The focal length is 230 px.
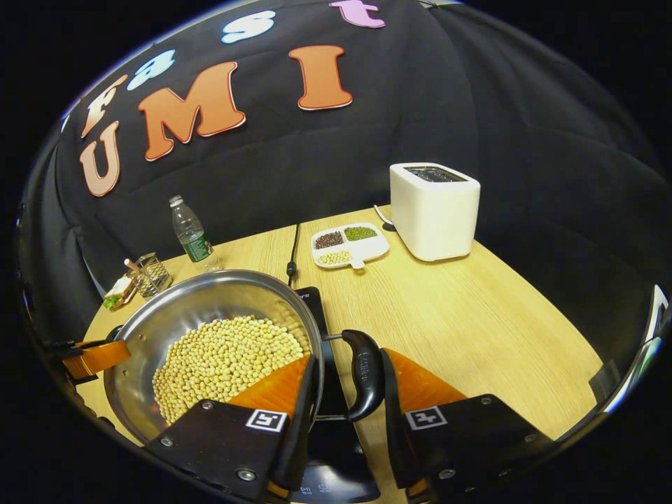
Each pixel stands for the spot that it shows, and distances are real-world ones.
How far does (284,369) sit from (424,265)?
368 millimetres

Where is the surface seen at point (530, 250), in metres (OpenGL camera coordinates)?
(0.734, 0.015, -0.607)

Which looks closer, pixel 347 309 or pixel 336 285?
pixel 347 309

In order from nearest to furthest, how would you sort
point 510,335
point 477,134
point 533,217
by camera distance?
point 510,335, point 533,217, point 477,134

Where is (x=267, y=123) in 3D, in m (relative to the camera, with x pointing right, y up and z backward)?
(-0.219, 0.457, -0.570)

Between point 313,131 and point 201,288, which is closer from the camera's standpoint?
point 201,288

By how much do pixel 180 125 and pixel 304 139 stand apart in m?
0.441

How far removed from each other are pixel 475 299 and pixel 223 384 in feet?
1.258

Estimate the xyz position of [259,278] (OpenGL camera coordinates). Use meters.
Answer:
(-0.083, -0.032, -0.231)

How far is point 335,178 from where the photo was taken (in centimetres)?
73.5

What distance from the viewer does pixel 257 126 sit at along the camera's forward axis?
0.568m

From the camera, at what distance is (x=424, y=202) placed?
34.3 cm

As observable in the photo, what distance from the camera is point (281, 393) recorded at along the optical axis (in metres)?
0.090

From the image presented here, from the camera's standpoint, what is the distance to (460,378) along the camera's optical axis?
205 mm

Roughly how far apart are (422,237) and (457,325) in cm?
19.1

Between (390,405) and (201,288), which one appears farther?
(201,288)

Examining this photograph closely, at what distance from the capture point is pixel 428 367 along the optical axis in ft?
0.769

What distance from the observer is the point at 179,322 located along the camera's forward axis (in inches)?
9.60

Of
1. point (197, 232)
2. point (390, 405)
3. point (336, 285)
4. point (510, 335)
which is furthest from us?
point (197, 232)

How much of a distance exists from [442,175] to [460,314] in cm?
29.5

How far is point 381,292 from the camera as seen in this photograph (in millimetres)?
374

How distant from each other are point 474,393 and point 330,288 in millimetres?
313

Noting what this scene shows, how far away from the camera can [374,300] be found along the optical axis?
1.188 feet
